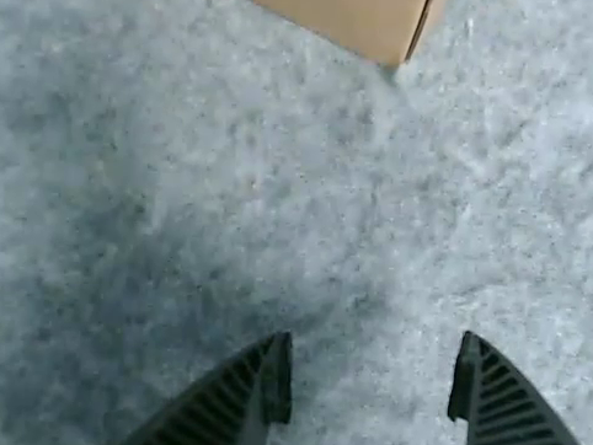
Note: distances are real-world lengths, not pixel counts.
Work out how far the spot at (532, 346) is from the spot at (455, 46). A rough figure will do. -> 110 mm
What's the camera's distance to the spot at (17, 113)? A rough figure will do. -> 180 mm
What depth would a depth sensor at the camera report for the spot at (427, 85)? A rough figure will do. -> 194 mm
Which sits closer to the camera, the spot at (455, 46) or the spot at (453, 439), in this frame? -> The spot at (453, 439)
What's the distance to the spot at (411, 304) from the camera position? A rough figure will do. -> 164 mm
